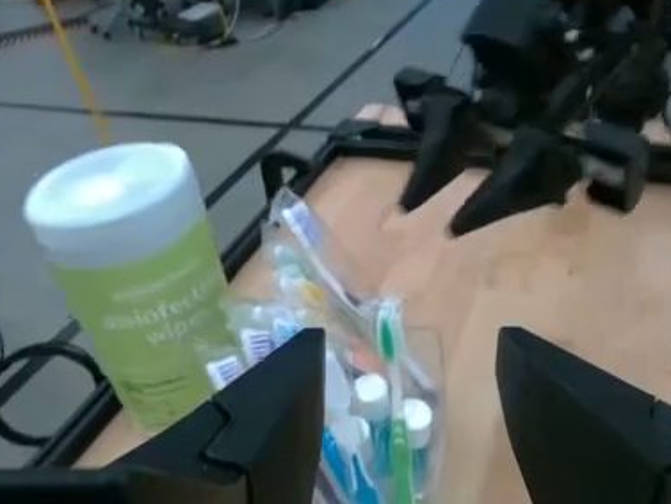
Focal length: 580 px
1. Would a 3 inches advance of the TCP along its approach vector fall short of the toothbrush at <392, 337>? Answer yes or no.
yes
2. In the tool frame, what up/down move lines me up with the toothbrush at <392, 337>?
down: 3.4 inches
